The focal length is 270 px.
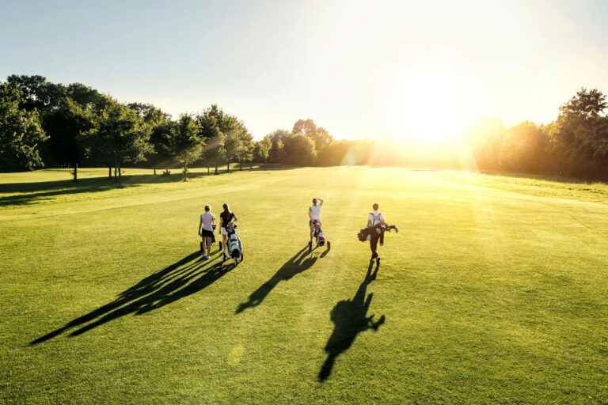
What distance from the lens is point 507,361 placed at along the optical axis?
6.07 meters

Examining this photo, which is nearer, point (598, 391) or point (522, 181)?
point (598, 391)

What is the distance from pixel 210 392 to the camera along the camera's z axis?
5238 mm

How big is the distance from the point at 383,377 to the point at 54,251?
15153 millimetres

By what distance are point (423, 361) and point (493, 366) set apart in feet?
4.88

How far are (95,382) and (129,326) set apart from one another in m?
1.85

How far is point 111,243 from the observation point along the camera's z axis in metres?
13.9

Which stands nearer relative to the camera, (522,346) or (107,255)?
(522,346)

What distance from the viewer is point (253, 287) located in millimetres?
9461

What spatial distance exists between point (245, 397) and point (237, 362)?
0.91m

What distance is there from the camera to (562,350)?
6414 millimetres

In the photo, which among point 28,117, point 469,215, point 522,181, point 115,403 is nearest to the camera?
point 115,403

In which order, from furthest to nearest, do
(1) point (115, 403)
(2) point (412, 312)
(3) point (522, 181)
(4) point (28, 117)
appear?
(3) point (522, 181), (4) point (28, 117), (2) point (412, 312), (1) point (115, 403)

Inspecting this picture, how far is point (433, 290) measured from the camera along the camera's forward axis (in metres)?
9.30

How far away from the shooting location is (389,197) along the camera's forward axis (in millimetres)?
31078

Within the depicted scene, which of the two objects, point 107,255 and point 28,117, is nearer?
point 107,255

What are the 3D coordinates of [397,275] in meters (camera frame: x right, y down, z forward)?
(3.64, 2.86, 10.53)

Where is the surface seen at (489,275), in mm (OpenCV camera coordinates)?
(7241, 2856, 10508)

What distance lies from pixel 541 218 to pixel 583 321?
53.6ft

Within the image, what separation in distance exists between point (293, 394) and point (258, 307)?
324 cm

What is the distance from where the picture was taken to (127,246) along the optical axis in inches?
532

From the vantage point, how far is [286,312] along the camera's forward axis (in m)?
7.91

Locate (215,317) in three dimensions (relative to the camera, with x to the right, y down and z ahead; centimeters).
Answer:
(-251, 328, 766)
